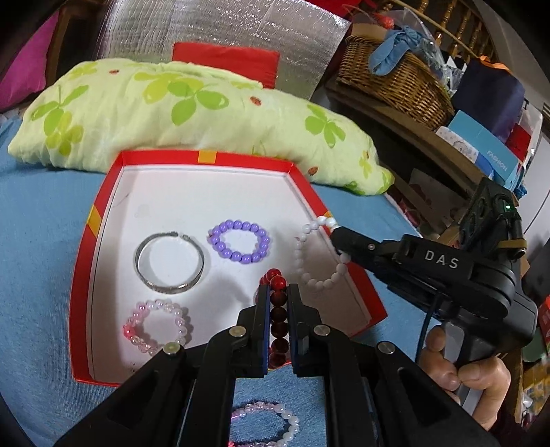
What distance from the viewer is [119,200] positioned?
0.189 metres

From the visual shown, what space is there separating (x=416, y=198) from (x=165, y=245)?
2.687ft

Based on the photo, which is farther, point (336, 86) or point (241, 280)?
point (336, 86)

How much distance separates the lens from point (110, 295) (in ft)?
0.415

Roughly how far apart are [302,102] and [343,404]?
1.332 feet

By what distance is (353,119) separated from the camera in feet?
2.954

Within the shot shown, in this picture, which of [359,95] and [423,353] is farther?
[359,95]

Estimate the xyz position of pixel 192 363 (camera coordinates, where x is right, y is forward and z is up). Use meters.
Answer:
(-0.032, 0.067, -0.050)

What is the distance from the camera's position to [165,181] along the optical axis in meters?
0.236

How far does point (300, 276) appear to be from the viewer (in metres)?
0.211

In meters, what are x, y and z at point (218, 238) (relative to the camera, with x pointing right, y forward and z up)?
(-0.053, 0.197, -0.002)

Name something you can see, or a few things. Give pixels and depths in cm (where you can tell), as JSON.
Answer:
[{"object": "green leaf-print pillow", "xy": [193, 113], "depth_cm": 22.3}, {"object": "blue bed cover", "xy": [38, 274]}, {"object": "dark red bead bracelet", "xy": [278, 309]}]

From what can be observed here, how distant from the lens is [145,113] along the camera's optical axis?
195 millimetres

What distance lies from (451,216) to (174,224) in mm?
886

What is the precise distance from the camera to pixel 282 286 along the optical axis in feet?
0.401

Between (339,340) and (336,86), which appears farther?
(336,86)

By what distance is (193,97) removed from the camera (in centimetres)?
21.5

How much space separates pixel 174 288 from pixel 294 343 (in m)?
0.116
